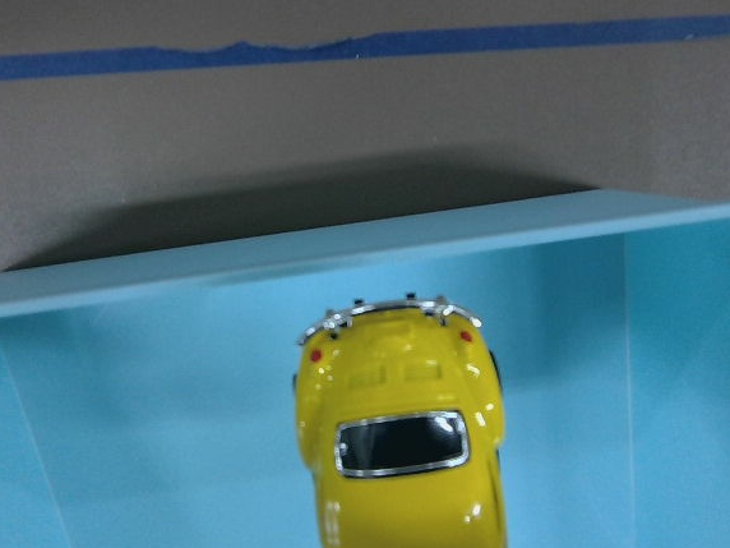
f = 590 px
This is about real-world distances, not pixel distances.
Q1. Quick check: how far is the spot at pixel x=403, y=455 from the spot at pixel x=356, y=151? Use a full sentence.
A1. From the spot at pixel x=403, y=455 to the spot at pixel x=356, y=151 it is 16.8 cm.

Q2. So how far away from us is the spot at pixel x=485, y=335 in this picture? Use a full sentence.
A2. The photo places the spot at pixel x=485, y=335 at a depth of 28.6 cm.

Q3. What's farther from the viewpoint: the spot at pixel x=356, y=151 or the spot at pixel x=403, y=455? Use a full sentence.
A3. Of the spot at pixel x=356, y=151 and the spot at pixel x=403, y=455, the more distant from the viewpoint is the spot at pixel x=356, y=151.

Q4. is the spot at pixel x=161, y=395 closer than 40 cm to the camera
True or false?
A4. true

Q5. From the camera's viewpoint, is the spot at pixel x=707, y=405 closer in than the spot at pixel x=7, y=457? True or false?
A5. true

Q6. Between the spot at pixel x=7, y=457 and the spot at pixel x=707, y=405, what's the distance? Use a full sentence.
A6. From the spot at pixel x=7, y=457 to the spot at pixel x=707, y=405 it is 31.4 cm.

